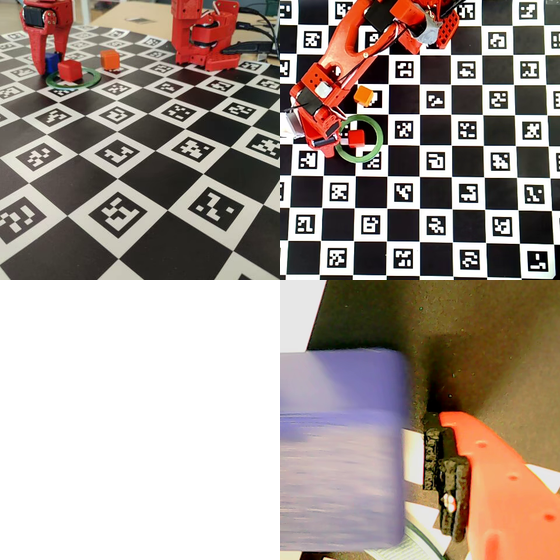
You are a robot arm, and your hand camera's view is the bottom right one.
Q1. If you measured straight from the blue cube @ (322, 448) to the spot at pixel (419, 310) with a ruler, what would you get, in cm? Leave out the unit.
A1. 4.7

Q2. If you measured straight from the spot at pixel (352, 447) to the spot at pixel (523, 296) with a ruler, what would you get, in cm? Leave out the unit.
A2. 6.2

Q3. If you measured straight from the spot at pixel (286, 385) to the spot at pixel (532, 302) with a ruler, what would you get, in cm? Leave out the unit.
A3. 6.9

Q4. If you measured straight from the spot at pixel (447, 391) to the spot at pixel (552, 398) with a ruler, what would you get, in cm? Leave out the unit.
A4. 3.3

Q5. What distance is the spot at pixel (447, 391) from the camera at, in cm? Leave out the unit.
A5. 11.6

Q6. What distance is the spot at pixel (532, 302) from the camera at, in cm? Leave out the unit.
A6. 10.3

